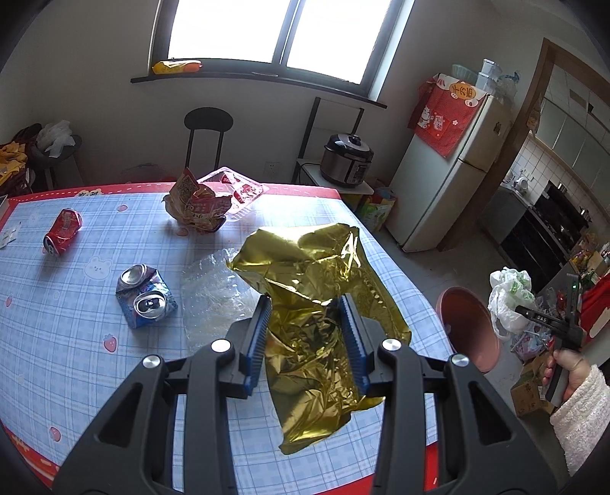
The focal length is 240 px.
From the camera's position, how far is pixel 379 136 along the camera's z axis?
61.11 inches

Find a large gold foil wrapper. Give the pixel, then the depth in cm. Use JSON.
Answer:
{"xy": [316, 316], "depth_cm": 11.5}

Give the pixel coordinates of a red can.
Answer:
[63,232]

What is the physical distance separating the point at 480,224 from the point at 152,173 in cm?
368.0

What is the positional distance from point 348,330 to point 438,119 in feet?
5.537

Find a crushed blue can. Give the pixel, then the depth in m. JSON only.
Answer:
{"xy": [145, 297], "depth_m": 0.273}

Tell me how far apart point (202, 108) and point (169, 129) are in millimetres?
272

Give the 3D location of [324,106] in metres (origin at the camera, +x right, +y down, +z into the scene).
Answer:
(0.114, -0.842, 1.250)

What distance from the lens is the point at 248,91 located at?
3.358 feet

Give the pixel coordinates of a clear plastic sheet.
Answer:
[214, 293]

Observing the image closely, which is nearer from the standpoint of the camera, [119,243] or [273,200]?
[119,243]

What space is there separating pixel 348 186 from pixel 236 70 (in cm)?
93.7

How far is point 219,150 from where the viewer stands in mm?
1010

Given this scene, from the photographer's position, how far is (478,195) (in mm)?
1512

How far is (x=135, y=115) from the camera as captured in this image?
0.823 metres

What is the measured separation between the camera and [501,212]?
2299 mm

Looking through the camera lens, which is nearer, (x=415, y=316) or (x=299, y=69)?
(x=415, y=316)

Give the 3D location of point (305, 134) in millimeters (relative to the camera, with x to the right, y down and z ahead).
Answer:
(-2, -686, 1361)

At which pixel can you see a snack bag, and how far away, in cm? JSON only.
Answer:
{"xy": [198, 205], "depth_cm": 32.0}

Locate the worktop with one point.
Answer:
(57,342)

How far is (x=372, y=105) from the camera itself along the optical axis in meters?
1.345

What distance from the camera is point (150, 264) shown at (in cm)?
33.8

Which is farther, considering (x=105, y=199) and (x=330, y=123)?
(x=330, y=123)
